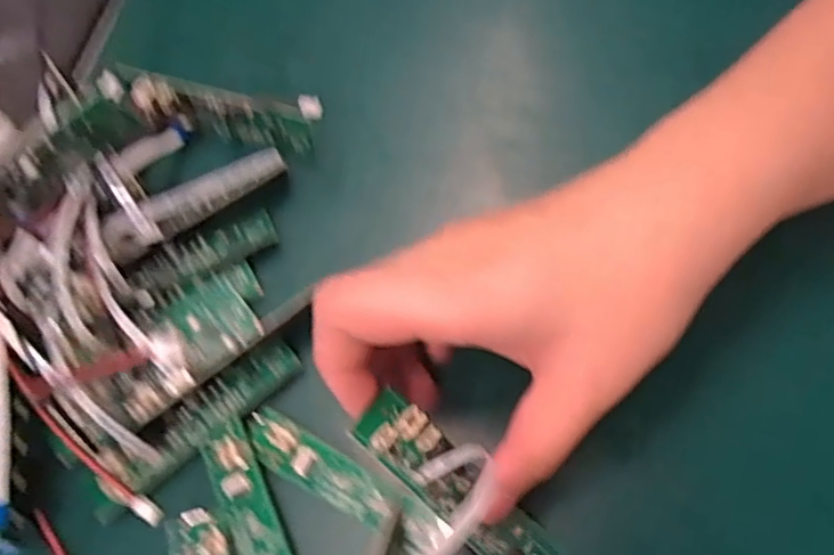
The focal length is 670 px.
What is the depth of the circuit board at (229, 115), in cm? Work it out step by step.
Edges: (110, 71), (321, 105)
Physical span ≈ 8.8 cm
Apparent span = √((321 - 110)² + (105 - 71)²) = 214 px
Depth = focal length · physical span / apparent span = 670 · 8.8 / 214 = 27.6 cm
